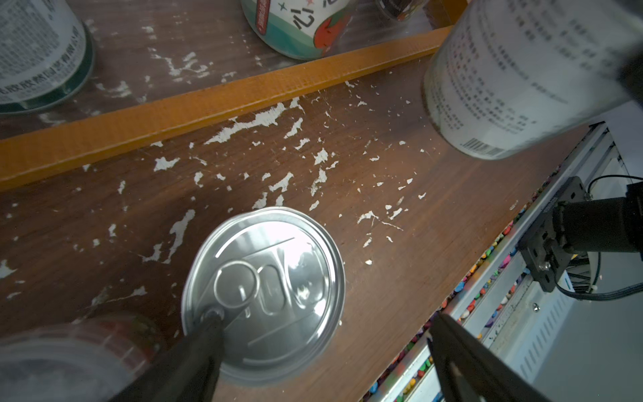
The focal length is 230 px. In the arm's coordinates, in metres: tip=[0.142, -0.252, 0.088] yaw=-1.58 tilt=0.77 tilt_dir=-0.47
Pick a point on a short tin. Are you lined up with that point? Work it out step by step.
Short tin: pixel (264, 295)
Where the gripper would land if it went straight down: (311, 315)
Gap right in the picture ≈ -0.023 m
Gap up in the picture ≈ 0.010 m
Picture right, in the arm's axes = (cos(yaw), sin(yaw)) = (cos(-1.58), sin(-1.58)) = (-0.009, -1.000)
Picture up, in the arm's axes = (-sin(yaw), cos(yaw)) = (1.000, -0.009)
Move = gap right * picture right + gap up * picture up = -0.023 * (-0.009, -1.000) + 0.010 * (1.000, -0.009) = (0.010, 0.023) m
Target = tip + move = (0.142, -0.252) + (0.010, 0.023) = (0.152, -0.229) m
Length of the move = sqrt(0.010^2 + 0.023^2) = 0.025 m
Lined up (within 0.02 m)? 0.025 >= 0.02, so no
